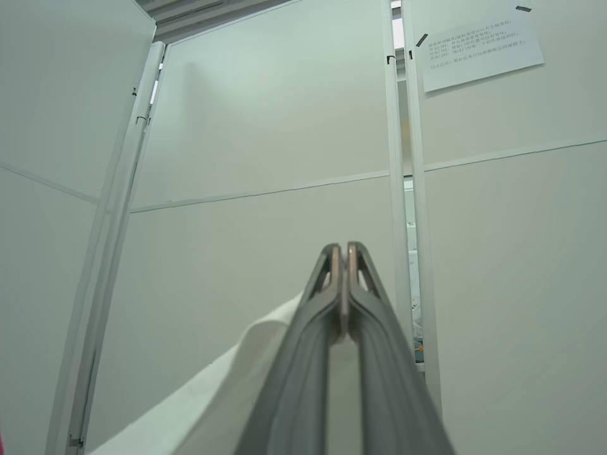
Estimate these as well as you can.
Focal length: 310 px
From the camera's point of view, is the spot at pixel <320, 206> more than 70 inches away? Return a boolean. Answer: false
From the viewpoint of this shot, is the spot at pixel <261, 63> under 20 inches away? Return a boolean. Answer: false
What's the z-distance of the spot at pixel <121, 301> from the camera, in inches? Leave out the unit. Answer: 41.5
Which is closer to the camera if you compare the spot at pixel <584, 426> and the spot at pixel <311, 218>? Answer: spot at pixel <584, 426>
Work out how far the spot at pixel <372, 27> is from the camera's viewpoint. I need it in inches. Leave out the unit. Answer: 37.2
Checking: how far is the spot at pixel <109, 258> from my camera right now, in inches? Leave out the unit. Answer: 42.6
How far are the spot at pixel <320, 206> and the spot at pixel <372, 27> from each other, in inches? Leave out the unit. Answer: 23.4
